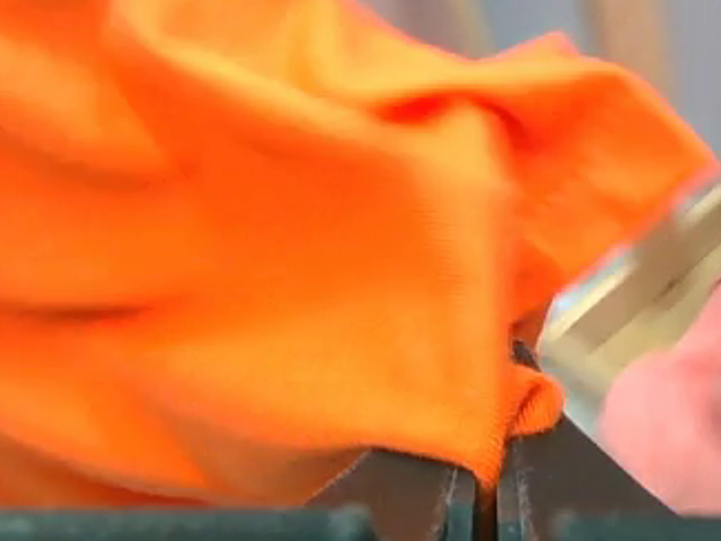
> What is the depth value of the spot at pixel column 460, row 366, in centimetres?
Around 10.7 centimetres.
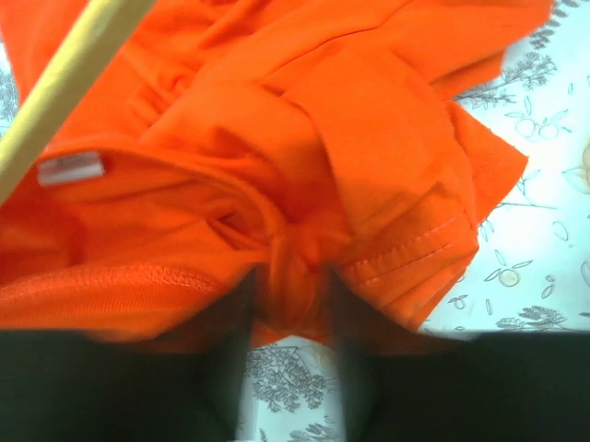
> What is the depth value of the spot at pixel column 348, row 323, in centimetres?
Around 8.5 centimetres.
